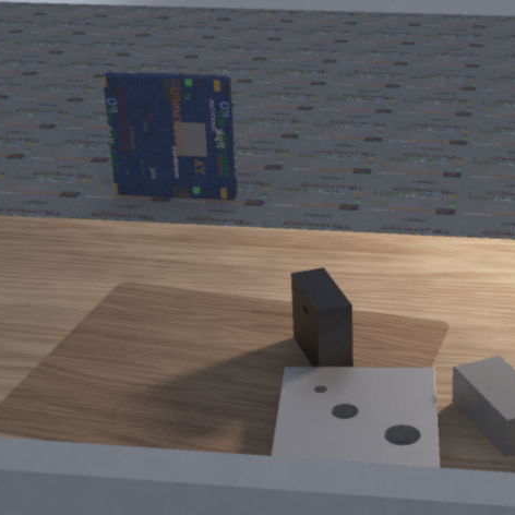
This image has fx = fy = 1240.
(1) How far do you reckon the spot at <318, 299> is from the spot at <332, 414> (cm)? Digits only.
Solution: 11
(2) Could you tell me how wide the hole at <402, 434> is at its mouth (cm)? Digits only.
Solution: 3
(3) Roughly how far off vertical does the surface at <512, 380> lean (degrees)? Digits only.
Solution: 90
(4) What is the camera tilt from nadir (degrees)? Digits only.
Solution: 64
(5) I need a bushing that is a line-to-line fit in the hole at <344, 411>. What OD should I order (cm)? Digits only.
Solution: 2
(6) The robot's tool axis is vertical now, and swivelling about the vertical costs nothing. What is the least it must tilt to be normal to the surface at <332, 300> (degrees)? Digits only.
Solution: 0
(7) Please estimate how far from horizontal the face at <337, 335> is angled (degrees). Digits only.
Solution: 90
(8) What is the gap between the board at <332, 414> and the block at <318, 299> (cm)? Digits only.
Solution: 1
